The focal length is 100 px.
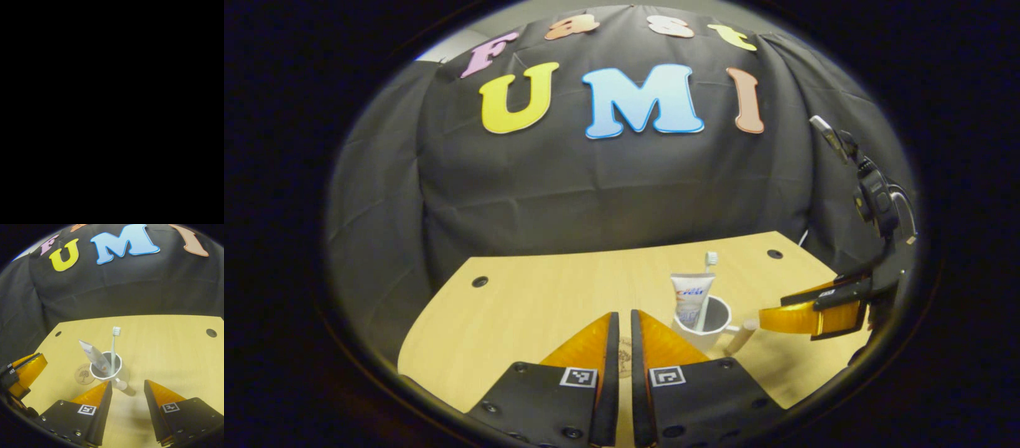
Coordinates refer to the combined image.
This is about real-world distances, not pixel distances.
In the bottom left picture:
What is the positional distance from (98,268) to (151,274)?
30.2 centimetres

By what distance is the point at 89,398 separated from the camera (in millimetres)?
89

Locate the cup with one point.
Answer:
(122, 372)

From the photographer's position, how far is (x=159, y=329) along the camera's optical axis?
1.176 ft

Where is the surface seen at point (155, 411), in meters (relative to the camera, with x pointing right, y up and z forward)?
(0.038, -0.083, 0.063)

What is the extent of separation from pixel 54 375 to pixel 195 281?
31.22 inches

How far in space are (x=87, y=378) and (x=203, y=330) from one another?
46.5cm

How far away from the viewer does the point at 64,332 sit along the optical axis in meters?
0.552

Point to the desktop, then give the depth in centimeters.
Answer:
(176, 354), 24.1 centimeters

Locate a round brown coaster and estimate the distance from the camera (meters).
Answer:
[84,376], 0.280 meters

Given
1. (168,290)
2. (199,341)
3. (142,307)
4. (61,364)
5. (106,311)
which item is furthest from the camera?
(106,311)

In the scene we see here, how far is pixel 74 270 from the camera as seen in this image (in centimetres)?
50.4

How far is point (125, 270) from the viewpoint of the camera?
41.7cm

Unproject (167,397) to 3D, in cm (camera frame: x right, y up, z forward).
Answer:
(5.7, -7.5, 7.6)

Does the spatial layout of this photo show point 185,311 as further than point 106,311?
No

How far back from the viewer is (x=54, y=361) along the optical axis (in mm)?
369

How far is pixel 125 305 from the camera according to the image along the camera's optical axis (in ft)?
1.838

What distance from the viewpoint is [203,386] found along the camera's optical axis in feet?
0.432

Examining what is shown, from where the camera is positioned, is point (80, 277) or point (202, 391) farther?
point (80, 277)

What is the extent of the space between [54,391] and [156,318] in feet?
1.777
